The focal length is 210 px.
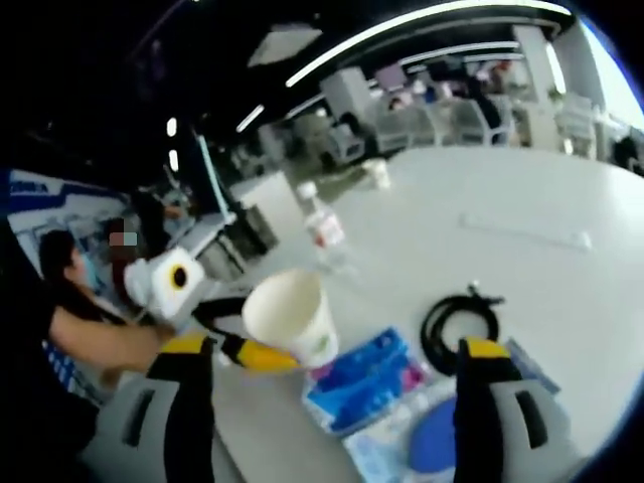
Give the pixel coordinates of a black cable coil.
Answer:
(458,323)

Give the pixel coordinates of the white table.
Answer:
[564,292]

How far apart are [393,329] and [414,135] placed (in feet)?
8.04

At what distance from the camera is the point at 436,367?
0.19 meters

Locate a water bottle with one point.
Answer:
(322, 227)

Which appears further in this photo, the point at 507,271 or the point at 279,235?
the point at 279,235

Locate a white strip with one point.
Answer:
(523, 230)

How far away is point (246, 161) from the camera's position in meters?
4.51

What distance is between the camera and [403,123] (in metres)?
2.11

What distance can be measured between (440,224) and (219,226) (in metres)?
0.53

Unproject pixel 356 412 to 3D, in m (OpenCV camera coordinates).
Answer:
(0.028, 0.185, 0.183)

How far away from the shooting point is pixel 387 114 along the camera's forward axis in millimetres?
2202

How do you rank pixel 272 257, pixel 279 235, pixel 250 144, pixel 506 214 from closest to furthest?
pixel 506 214, pixel 272 257, pixel 279 235, pixel 250 144

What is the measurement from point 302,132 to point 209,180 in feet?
16.25

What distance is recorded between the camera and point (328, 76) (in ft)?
12.93

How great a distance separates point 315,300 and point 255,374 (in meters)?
0.23

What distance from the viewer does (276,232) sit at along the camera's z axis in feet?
6.43

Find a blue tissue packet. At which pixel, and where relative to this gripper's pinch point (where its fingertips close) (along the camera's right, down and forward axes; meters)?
[366, 376], offset (0.027, 0.087, 0.070)

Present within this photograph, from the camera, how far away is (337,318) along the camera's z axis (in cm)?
32.3

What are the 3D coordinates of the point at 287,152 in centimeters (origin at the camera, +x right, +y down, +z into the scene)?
(-107.4, -228.2, 484.5)

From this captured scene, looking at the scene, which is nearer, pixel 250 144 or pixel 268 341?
pixel 268 341

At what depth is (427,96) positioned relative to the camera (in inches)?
97.62
